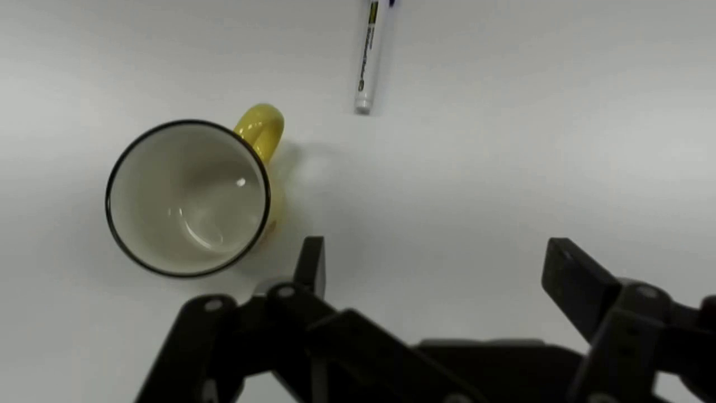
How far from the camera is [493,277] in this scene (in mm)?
327

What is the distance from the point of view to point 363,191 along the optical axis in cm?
33.0

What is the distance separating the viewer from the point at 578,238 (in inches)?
13.00

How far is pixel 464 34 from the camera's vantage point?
34.0cm

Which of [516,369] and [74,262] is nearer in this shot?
[516,369]

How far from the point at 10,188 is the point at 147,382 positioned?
34.1 cm

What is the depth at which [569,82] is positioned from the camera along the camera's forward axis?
33.8 cm

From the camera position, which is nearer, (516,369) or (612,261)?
(516,369)

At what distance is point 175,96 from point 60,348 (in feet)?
0.709

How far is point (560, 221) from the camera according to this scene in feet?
1.086

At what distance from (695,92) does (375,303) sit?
1.036 ft

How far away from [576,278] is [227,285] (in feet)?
0.855

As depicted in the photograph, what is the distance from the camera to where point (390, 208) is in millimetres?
330

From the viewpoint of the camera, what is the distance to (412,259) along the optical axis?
12.89 inches

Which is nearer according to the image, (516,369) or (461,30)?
(516,369)

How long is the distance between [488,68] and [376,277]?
0.194 meters

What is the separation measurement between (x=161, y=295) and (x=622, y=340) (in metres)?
0.319

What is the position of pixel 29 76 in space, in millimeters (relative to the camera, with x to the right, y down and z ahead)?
(-268, -103, 332)

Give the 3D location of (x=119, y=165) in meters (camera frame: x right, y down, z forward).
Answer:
(-0.137, -0.022, 0.234)

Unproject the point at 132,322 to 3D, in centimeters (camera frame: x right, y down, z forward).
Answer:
(-17.8, 9.3, 32.1)

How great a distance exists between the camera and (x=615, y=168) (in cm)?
33.4
